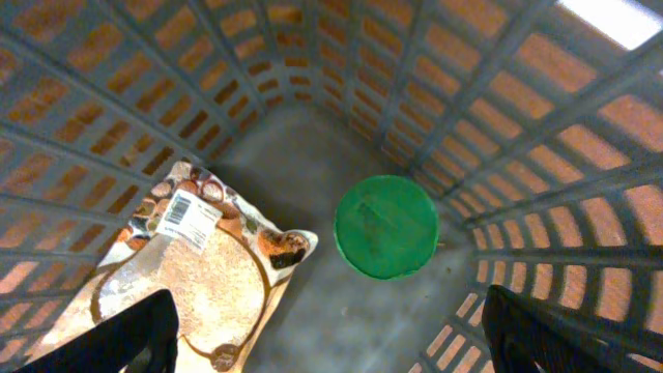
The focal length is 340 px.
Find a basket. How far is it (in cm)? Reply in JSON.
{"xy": [539, 154], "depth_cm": 15.3}
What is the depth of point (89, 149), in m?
0.19
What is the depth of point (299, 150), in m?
0.30
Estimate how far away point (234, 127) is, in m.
0.28
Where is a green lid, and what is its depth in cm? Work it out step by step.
Pixel: (385, 226)
Endpoints: (334, 227), (439, 227)
Span in the image = 439 - 334 = 105 px
Actual span ≈ 6.5 cm
Distance = focal length × actual span / span in the image = 340 × 6.5 / 105 = 21.0 cm
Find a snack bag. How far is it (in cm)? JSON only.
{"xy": [198, 279], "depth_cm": 27.4}
